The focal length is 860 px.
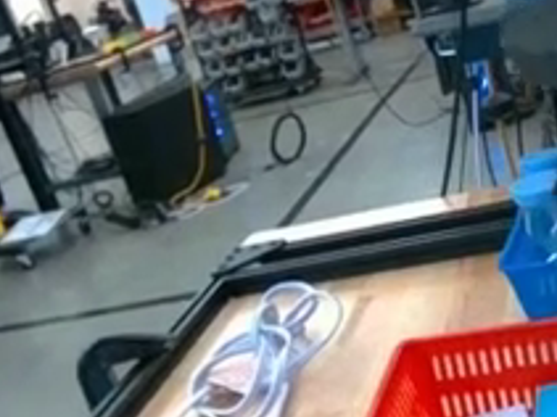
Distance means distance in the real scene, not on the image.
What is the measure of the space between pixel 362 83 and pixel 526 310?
16.119 ft

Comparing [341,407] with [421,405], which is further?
[341,407]

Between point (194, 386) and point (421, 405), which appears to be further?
point (194, 386)

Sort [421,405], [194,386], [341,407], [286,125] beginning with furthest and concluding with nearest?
[286,125] > [194,386] > [341,407] > [421,405]

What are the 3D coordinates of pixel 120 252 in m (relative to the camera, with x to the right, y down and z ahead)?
(-0.728, 0.217, 4.173)

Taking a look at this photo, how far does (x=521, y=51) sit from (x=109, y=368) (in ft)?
1.318

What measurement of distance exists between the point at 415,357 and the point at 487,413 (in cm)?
5.2

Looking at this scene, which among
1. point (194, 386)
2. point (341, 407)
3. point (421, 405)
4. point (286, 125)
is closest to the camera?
point (421, 405)

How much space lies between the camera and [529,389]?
0.457m

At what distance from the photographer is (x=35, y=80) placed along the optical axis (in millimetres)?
4390

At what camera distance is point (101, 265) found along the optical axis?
408.1cm

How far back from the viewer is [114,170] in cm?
482.6

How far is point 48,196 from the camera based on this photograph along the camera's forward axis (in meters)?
4.616

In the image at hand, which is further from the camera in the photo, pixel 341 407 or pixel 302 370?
pixel 302 370

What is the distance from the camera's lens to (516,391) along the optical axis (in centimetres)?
46.0

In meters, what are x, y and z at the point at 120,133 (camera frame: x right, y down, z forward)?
(-0.759, -0.354, 4.449)

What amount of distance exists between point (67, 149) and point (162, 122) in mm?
718

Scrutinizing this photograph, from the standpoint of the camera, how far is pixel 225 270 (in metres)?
0.815

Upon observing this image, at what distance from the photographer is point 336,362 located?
0.610 m

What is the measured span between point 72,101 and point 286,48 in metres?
1.254

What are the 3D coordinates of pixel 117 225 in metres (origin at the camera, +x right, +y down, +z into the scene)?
(-0.820, 0.104, 4.647)

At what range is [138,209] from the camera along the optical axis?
4576 mm

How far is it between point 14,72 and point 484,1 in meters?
3.502
